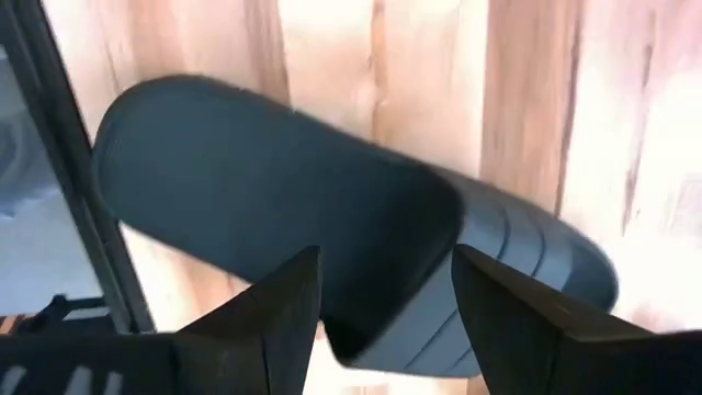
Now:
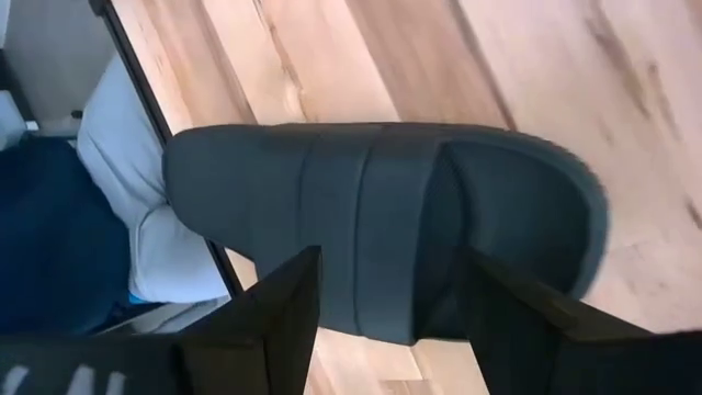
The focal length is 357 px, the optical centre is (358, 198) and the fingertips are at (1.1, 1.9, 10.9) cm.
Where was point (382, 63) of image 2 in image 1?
[491, 122]
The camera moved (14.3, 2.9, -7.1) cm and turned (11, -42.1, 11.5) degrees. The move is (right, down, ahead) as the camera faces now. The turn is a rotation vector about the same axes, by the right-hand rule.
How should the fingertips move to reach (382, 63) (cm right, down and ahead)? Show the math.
In image 1: (491, 122)
Lens distortion: small
Without the rotation = (491, 122) rotated by (-11, 42.1, -11.5) degrees = (972, 69)
Shift in x = 972 − 382 = 590 px
Pixels from centre = 972 − 358 = 614 px
Depth = (focal length × move right − pixels from centre × move ahead) / shift = (357 × 14.3 − 614 × (-7.1)) / 590 = (5105.1 − (-4359.4)) / 590 = 9464.5 / 590 = 16.0 cm
Right of the camera = (x − centre x) × depth / focal length = (382 − 358) × 16.0 / 357 = 1.1 cm
Down from the camera = (y − centre y) × depth / focal length = (63 − 198) × 16.0 / 357 = -6.1 cm
From the fingertips = (right, down, depth) − fingertips = (1.1, -6.1, 16.0) − (1.1, 1.9, 10.9) = (0.0, -8.0, 5.1) cm
Between the fingers? no
